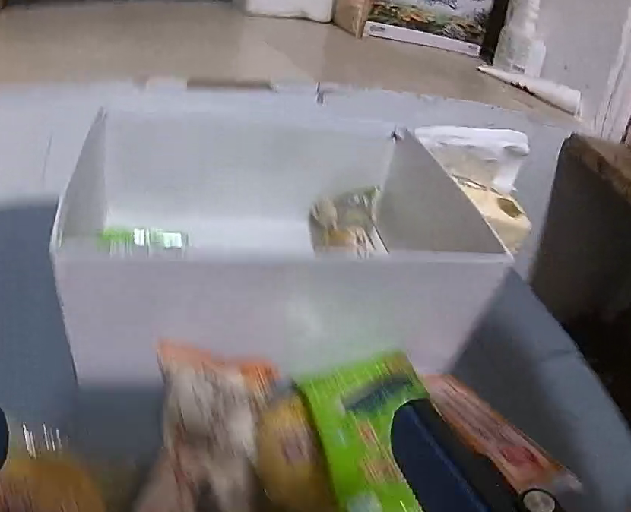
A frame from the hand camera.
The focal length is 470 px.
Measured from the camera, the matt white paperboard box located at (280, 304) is 26.8 centimeters away.
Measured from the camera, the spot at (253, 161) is 42.7 centimeters away.
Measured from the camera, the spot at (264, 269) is 24.7 centimeters away.
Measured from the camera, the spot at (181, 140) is 39.8 centimeters away.
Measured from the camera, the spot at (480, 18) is 83.1 centimeters away.
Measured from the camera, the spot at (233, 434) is 23.1 centimeters away.
